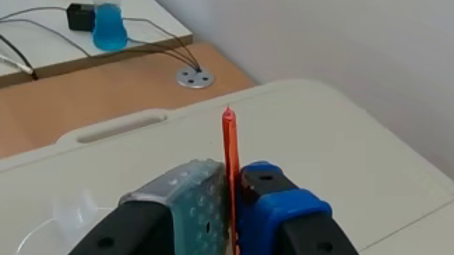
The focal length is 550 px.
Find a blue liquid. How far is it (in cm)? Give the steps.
Pixel: (111, 35)
Endpoints: (110, 4), (110, 50)
Size in pixels = 50 - 4 = 46 px
Real size ≈ 9.1 cm
Distance from the camera = focal length * real size / size in pixels = 550 * 9.1 / 46 = 108.8 cm
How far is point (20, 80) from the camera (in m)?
1.012
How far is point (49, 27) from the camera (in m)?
1.141
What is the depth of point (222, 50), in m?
1.171
